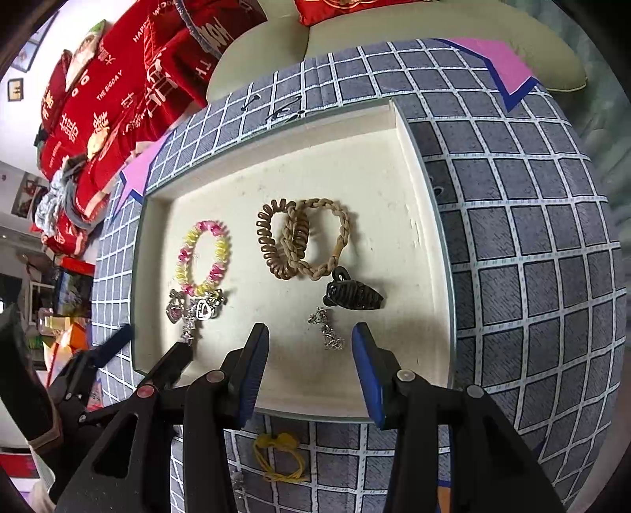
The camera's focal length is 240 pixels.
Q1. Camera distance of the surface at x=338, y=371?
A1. around 15 cm

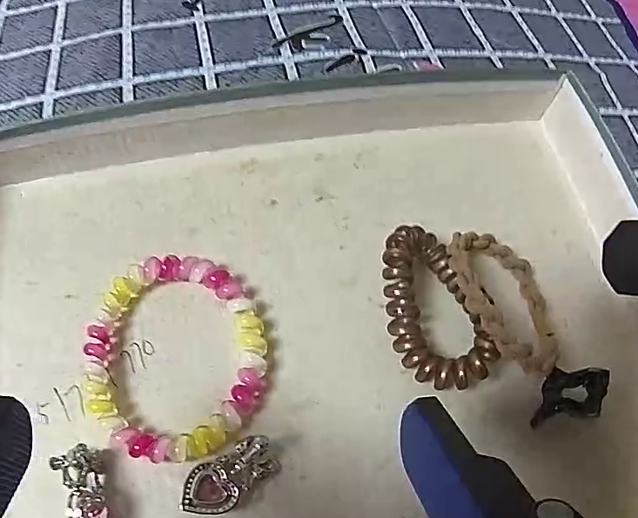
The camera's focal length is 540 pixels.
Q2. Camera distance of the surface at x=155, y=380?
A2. around 17 cm

